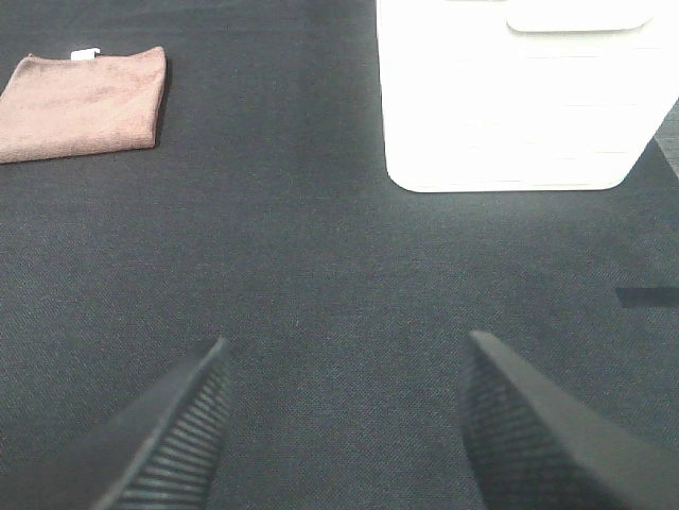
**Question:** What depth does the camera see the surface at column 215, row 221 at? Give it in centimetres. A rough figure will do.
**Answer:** 47

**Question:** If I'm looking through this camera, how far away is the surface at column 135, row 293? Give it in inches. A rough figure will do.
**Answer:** 17

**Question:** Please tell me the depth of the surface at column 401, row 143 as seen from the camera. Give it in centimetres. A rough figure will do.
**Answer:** 44

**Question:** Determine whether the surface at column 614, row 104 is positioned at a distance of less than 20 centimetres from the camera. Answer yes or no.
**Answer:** No

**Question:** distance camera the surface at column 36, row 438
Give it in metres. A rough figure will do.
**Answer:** 0.35

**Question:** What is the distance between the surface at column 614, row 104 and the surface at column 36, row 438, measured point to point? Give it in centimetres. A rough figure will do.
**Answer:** 46

